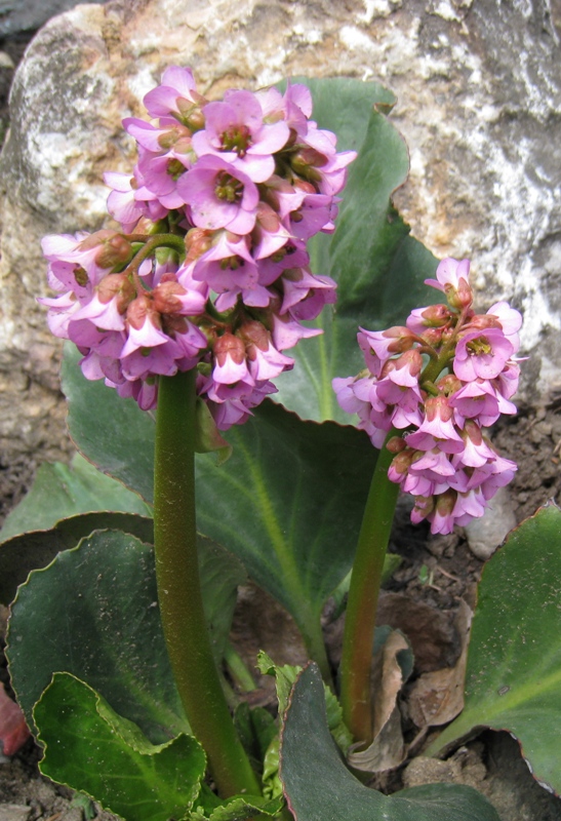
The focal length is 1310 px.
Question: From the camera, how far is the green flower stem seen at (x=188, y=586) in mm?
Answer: 561 millimeters

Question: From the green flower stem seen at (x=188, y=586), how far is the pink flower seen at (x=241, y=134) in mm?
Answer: 195 millimeters

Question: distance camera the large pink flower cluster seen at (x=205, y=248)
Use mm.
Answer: 480 millimeters

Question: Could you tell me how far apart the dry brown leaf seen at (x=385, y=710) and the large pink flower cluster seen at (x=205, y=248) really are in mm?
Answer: 285 millimeters

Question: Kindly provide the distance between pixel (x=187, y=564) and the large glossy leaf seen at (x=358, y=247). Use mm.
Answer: 230 millimeters

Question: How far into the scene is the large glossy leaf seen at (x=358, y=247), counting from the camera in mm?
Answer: 707 millimeters

